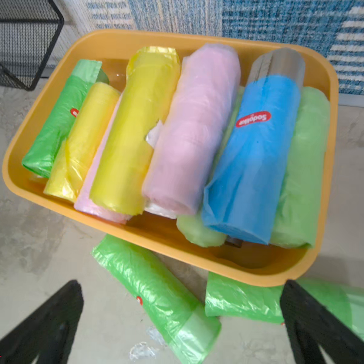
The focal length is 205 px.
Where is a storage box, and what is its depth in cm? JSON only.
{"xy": [113, 34], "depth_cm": 30.1}
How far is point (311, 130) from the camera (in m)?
0.180
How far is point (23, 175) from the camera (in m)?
0.257
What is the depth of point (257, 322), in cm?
21.9
